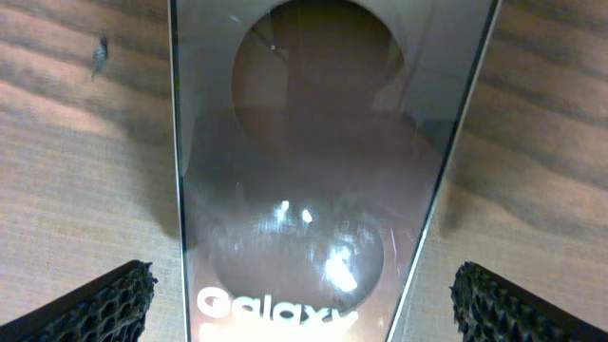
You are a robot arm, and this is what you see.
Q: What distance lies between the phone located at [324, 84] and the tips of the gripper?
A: 59 mm.
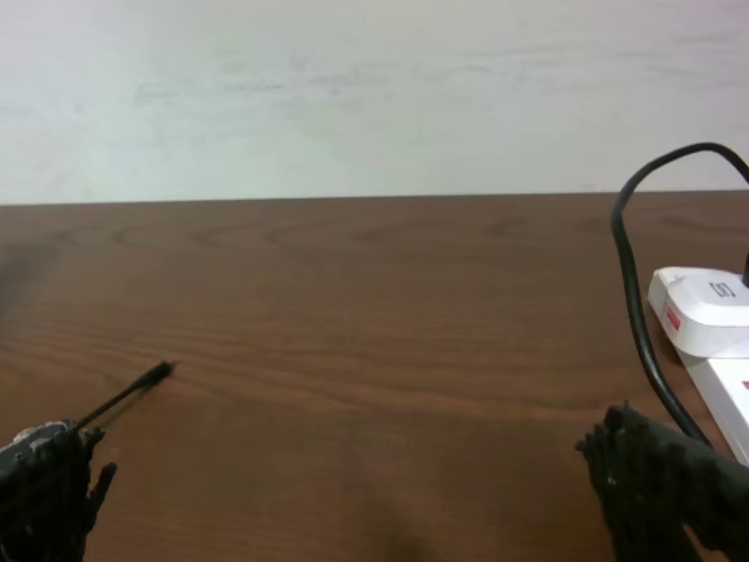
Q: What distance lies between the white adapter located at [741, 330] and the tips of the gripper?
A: 308 mm.
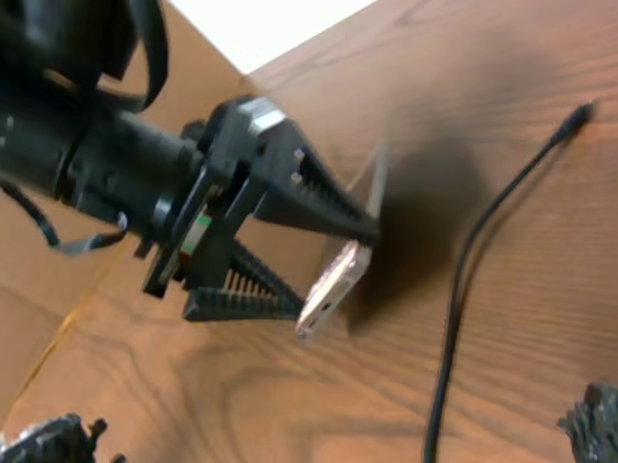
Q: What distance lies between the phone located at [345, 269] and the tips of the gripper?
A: 172 mm.
